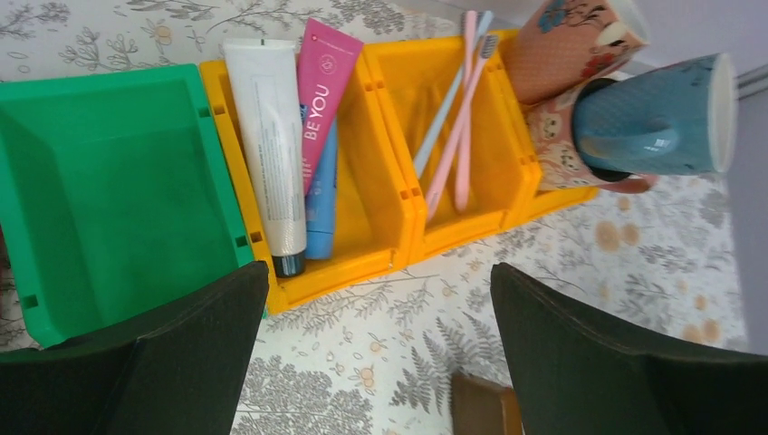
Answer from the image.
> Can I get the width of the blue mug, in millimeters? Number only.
74
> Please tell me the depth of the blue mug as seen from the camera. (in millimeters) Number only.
259
